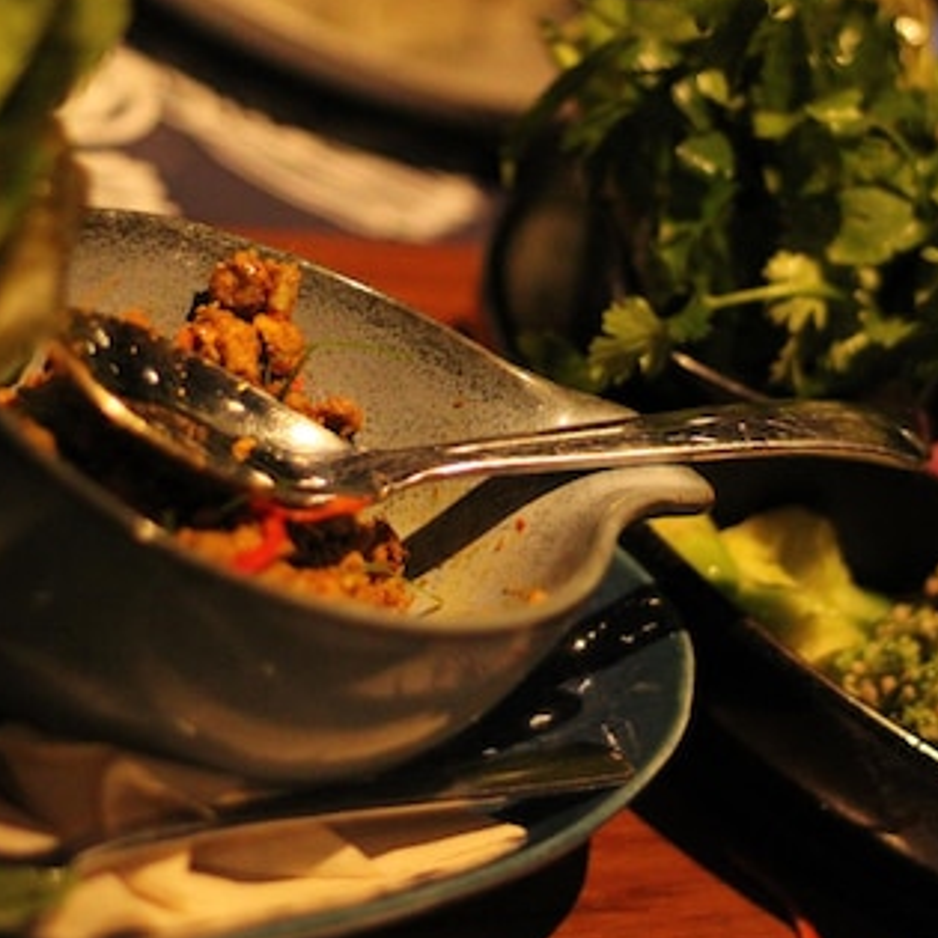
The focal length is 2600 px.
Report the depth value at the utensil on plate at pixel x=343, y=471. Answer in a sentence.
Seen from the camera, the utensil on plate at pixel x=343, y=471 lies at a depth of 59.9 cm.
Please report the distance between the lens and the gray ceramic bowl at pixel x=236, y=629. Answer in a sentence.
The z-distance from the camera to the gray ceramic bowl at pixel x=236, y=629 is 50.5 cm.
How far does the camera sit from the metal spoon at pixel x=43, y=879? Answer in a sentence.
The metal spoon at pixel x=43, y=879 is at a depth of 49.1 cm.
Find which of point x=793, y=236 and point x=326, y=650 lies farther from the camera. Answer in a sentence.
Comparing how far point x=793, y=236 and point x=326, y=650 are from the camera, the farther is point x=793, y=236.
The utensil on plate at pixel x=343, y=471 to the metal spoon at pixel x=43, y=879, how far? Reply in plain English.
Straight-line distance, the utensil on plate at pixel x=343, y=471 to the metal spoon at pixel x=43, y=879: 14.1 cm.
